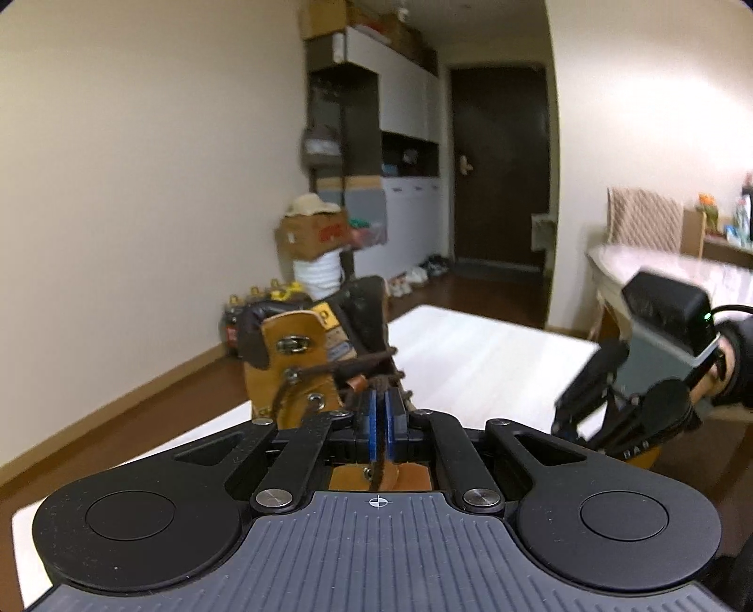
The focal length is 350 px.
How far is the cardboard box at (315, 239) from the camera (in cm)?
207.6
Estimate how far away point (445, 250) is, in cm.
365.7
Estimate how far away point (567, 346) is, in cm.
51.0
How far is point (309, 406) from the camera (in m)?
0.225
